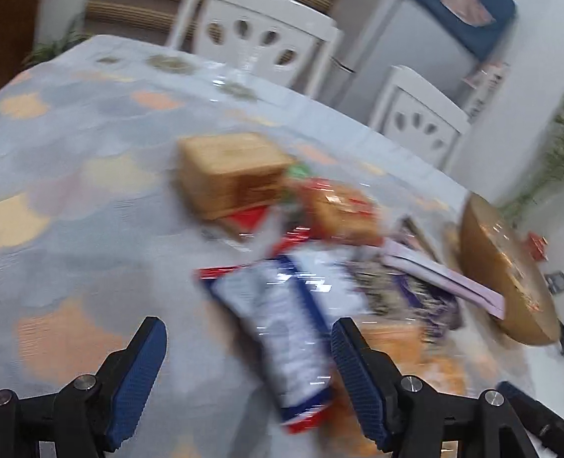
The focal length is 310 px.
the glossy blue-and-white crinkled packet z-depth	5.9 inches
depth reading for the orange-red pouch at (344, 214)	8.5 inches
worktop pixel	(1, 219)
